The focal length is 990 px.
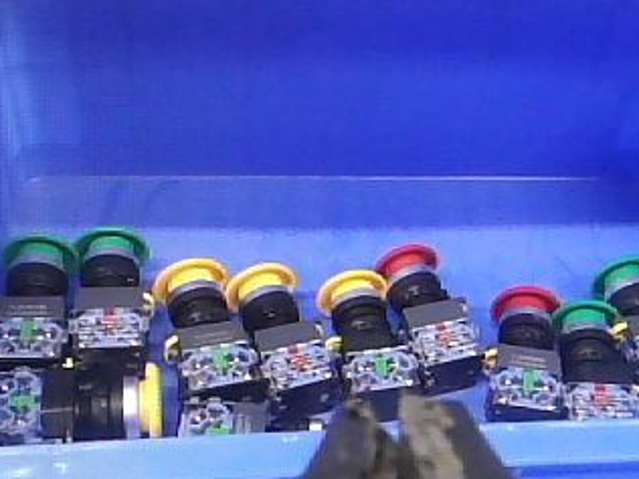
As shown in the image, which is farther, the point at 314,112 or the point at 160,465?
the point at 314,112

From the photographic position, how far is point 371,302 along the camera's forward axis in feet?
1.66

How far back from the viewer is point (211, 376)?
464mm

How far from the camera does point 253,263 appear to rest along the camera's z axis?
55.6 centimetres

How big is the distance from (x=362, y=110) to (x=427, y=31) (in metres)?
0.06

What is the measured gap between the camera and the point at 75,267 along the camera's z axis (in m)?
0.51

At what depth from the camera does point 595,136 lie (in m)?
0.61

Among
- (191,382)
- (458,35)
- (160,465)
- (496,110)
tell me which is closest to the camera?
(160,465)

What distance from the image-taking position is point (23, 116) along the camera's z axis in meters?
0.55

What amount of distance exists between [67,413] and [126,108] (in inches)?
7.46

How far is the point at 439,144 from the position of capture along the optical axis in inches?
23.60

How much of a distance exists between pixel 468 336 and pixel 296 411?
0.308 ft

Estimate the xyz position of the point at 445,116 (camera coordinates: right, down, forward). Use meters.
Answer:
(0.075, -0.073, 0.585)

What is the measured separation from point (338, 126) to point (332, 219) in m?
0.06

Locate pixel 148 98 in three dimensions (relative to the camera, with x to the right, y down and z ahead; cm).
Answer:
(-9.3, -7.8, 55.8)

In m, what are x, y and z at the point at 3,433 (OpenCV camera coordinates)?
(-0.134, 0.082, 0.436)

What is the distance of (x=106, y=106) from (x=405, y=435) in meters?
0.48

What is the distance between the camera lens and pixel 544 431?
29.7 cm

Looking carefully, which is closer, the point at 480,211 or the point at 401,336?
the point at 401,336

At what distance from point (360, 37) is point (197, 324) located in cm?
18.0

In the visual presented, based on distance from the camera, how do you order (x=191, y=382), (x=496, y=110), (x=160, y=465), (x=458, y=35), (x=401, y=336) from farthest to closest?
(x=496, y=110), (x=458, y=35), (x=401, y=336), (x=191, y=382), (x=160, y=465)

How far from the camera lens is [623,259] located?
20.92 inches

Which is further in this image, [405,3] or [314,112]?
[314,112]
